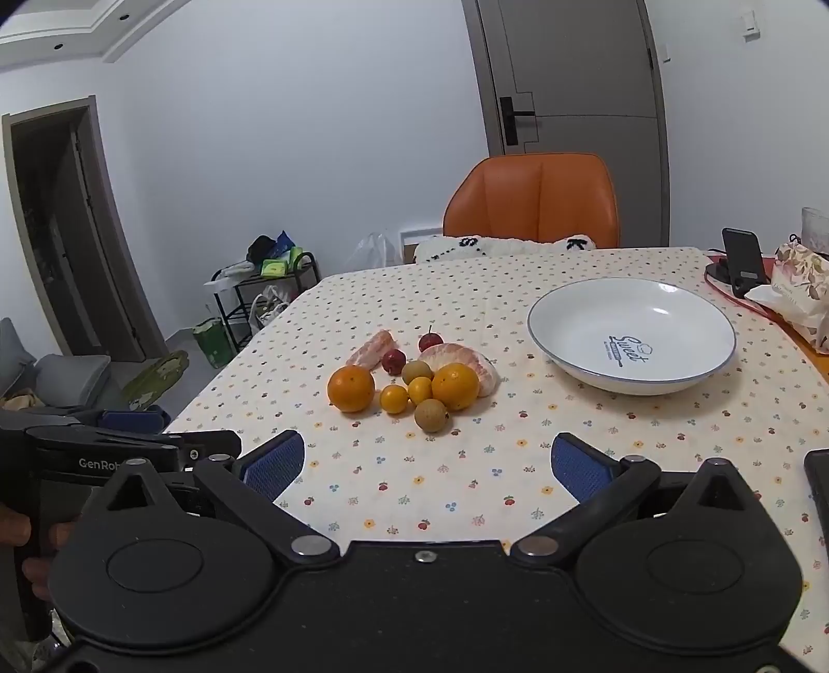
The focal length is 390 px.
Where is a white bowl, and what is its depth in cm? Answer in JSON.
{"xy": [623, 335], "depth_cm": 36.5}
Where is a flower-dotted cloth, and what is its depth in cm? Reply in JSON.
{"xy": [375, 478], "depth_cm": 27.0}
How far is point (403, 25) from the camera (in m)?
1.375
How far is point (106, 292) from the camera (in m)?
2.163
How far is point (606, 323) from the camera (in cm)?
38.9
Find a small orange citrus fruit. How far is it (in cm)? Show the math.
Position in the image: (349, 384)
Endpoints: (327, 388), (374, 388)
Size in the image = 374 - 327 = 47 px
Actual size ~ 4.2 cm
Distance = focal length * actual size / size in the image = 390 * 4.2 / 47 = 34.9 cm
